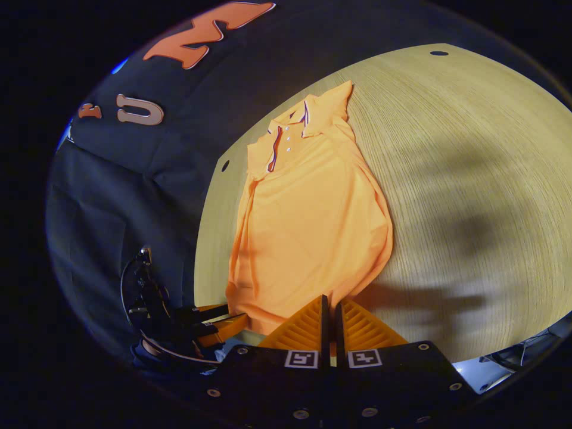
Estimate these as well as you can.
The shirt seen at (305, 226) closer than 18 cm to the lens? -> no
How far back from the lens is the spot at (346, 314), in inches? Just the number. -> 4.4
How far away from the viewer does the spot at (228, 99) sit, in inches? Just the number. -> 20.5
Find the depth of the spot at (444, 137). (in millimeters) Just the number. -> 150
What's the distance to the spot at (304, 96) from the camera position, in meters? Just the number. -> 0.455
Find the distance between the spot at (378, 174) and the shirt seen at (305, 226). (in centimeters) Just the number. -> 11.8
